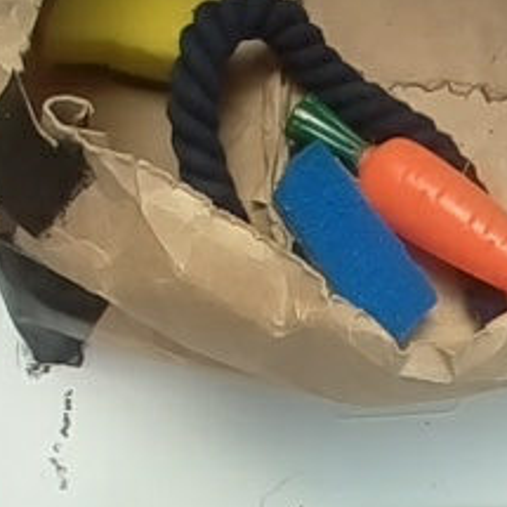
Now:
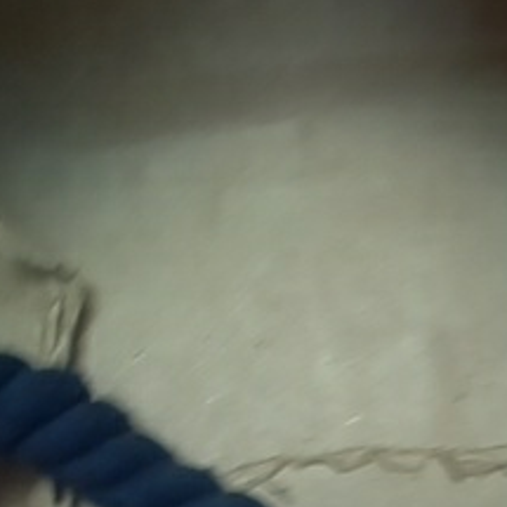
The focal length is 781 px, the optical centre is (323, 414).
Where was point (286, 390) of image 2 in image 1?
[401, 47]
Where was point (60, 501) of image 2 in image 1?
[283, 84]
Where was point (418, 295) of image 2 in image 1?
[476, 4]
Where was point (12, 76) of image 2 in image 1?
out of view
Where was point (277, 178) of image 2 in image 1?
out of view
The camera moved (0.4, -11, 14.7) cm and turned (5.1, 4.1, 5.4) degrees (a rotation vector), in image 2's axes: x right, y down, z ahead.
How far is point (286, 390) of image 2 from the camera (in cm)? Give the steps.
In image 1: (401, 47)
Lens distortion: too large to triangulate
Estimated depth ≈ 15.8 cm
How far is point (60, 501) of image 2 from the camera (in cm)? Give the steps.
In image 1: (283, 84)
Lens distortion: small
Without the rotation = (283, 84) rotated by (-5.1, -4.1, -5.4) degrees = (202, 169)
Shift in y = 169 − 501 = -332 px
Pixels from centre = 169 − 414 = -245 px
Depth = (focal length × move down − pixels from centre × move ahead) / shift = (781 × (-11) − (-245) × 14.7) / (-332) = (-8591 − (-3601.5)) / (-332) = -4989.5 / (-332) = 15.0 cm
